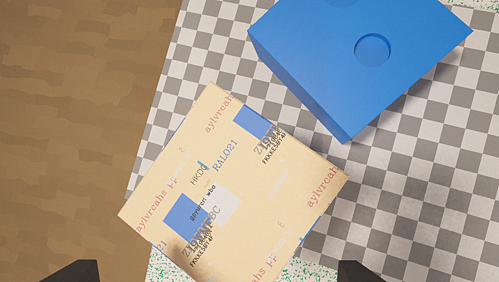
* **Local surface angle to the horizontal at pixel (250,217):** 0°
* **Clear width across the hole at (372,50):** 3 centimetres
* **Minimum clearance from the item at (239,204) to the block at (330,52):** 3 centimetres
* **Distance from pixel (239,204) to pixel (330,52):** 19 centimetres
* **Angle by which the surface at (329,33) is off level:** 0°
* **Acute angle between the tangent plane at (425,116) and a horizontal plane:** 0°
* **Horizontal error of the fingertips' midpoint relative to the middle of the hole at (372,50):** 15 centimetres
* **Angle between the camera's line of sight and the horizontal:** 79°
